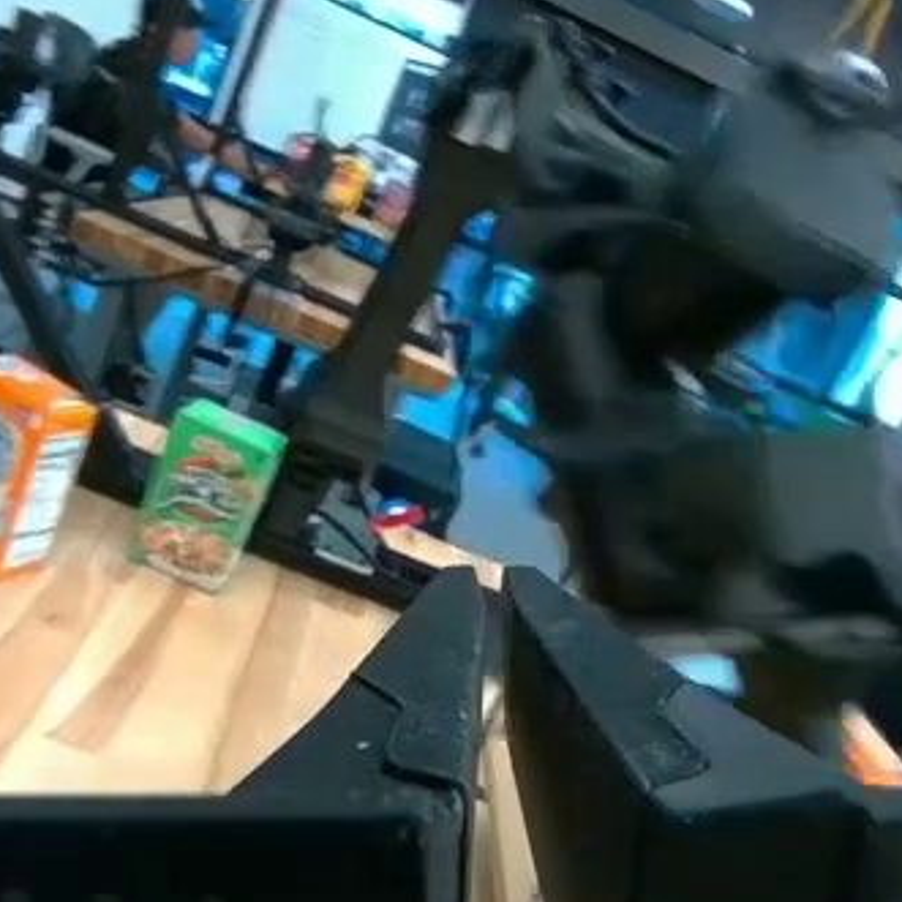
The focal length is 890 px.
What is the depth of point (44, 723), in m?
0.465
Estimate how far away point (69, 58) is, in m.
2.307
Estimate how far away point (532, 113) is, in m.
0.434
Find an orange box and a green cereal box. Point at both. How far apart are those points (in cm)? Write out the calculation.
Orange box: pixel (20, 423), depth: about 53.5 cm
Green cereal box: pixel (219, 464), depth: about 62.2 cm
Difference in the image plane: about 10.4 cm
Depth difference = 62.2 - 53.5 = 8.7 cm
Straight-line distance = sqrt(difference in the image plane^2 + depth difference^2) = sqrt(10.4^2 + 8.7^2) = 13.6 cm
